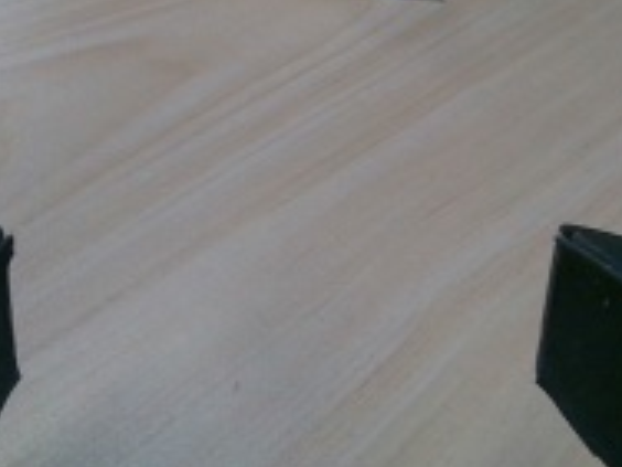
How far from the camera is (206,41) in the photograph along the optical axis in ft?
0.699

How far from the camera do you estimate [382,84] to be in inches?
8.81

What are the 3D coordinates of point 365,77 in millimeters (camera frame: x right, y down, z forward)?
(16, -48, 224)

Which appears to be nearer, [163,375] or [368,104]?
[163,375]

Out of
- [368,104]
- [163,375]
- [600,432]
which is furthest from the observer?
[368,104]

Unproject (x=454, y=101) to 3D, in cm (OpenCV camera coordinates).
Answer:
(4.3, -4.1, 22.9)

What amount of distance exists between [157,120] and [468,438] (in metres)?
0.107

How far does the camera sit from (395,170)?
202 millimetres

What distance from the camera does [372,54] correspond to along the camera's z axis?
23.2 cm

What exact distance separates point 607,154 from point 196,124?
128 mm

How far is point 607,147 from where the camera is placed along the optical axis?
237 mm

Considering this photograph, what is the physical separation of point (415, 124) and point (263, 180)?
56mm

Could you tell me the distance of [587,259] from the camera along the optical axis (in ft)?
0.303

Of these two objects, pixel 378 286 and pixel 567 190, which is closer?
pixel 378 286

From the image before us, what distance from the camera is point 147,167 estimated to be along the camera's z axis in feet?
0.576

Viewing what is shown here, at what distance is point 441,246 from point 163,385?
0.271 ft

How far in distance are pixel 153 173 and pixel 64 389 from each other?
61 mm

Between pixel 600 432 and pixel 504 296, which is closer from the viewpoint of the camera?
pixel 600 432

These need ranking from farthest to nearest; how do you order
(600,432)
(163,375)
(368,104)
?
(368,104) > (163,375) > (600,432)

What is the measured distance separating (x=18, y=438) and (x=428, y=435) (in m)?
0.083

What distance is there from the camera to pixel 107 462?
13.0 centimetres

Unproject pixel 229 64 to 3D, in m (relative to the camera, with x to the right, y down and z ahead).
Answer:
(-0.024, -0.050, 0.209)

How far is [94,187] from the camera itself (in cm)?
16.7
